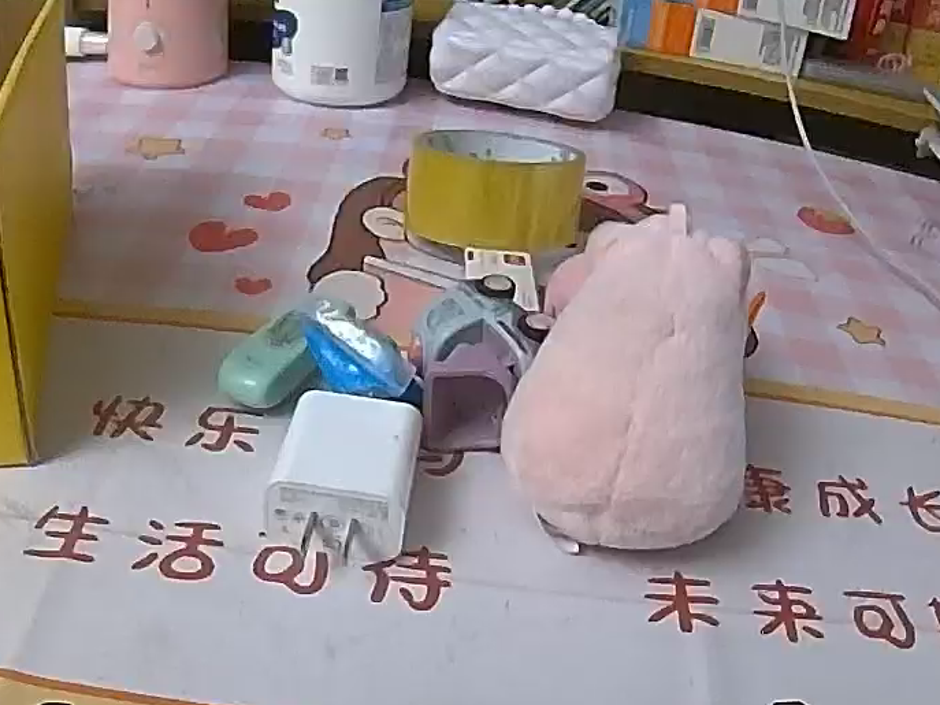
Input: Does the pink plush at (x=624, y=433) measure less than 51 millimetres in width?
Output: no
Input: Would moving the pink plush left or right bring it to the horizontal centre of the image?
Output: left
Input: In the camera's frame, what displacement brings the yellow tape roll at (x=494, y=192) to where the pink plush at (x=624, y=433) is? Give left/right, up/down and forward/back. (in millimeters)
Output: 26 right, 116 down and 157 back
